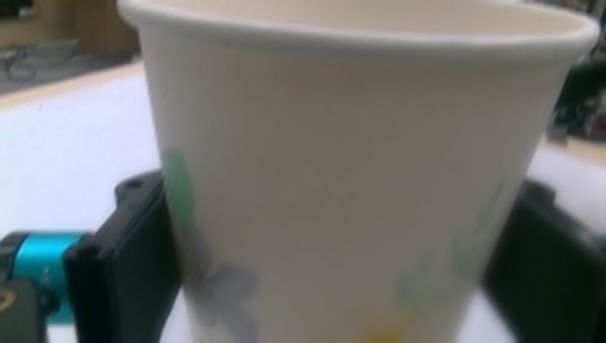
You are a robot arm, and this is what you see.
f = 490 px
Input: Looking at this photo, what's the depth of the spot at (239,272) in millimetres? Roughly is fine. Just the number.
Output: 67
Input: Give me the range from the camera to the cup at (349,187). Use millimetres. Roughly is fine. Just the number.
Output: 55
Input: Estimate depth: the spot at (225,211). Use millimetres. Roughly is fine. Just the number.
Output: 63
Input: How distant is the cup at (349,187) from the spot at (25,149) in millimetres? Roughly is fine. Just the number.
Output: 339
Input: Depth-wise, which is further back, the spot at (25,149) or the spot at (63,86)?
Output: spot at (63,86)
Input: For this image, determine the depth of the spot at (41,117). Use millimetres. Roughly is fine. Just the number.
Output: 375
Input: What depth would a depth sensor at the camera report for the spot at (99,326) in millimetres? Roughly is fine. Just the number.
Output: 71
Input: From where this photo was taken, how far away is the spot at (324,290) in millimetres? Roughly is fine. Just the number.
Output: 64
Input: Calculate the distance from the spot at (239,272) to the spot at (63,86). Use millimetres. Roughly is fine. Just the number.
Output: 467
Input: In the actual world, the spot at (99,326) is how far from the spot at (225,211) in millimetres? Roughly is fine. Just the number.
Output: 29
